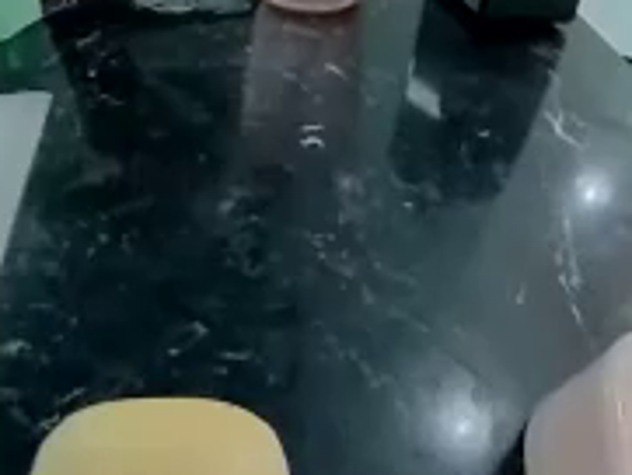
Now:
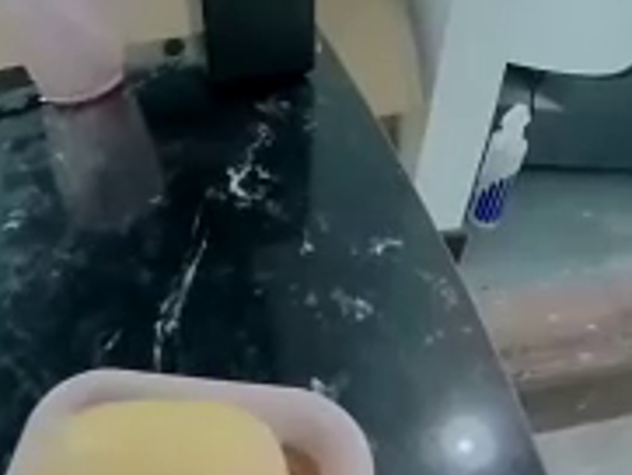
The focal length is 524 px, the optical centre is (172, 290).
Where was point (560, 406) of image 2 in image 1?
hidden
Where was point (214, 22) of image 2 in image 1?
out of view
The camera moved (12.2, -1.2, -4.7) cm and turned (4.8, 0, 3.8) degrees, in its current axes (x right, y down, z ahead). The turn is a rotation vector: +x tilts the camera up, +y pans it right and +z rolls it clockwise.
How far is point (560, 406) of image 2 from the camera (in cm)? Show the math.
In image 1: hidden, so can't triangulate
Depth by eye ≈ 80.8 cm
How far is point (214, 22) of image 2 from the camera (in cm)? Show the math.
In image 1: out of view, so can't triangulate
Depth by eye ≈ 25.7 cm
